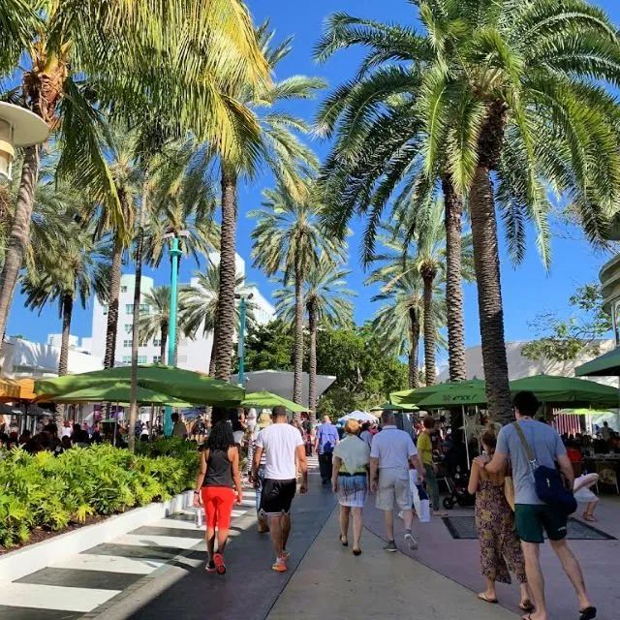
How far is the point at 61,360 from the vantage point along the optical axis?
106 ft

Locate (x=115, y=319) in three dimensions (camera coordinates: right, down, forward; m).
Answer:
(-8.77, 0.42, 29.58)

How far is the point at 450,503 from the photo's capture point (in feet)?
42.4

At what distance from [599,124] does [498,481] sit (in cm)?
787

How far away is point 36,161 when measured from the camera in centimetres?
1076

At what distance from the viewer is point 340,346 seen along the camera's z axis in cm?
5581

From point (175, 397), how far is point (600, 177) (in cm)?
923

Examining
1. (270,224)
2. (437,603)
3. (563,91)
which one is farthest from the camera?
(270,224)

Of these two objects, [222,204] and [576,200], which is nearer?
[576,200]

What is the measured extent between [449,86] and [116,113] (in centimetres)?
598

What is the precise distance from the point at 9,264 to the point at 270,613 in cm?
719

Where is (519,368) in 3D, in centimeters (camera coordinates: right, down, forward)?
(1113, 311, 3475)

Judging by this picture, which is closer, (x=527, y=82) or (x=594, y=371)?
(x=527, y=82)

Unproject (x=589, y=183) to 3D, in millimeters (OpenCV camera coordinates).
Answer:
(5016, -2269, 11758)

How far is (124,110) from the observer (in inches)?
437

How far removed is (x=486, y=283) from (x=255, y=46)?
702cm

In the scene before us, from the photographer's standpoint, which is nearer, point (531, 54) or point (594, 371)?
point (531, 54)

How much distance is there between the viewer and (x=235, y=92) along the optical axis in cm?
1755

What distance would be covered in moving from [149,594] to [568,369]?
31.2 m

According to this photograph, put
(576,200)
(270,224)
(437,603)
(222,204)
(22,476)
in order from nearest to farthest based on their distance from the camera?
1. (437,603)
2. (22,476)
3. (576,200)
4. (222,204)
5. (270,224)

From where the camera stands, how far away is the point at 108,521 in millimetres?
9094

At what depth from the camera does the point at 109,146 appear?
17844 millimetres

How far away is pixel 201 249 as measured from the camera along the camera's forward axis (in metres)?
37.8
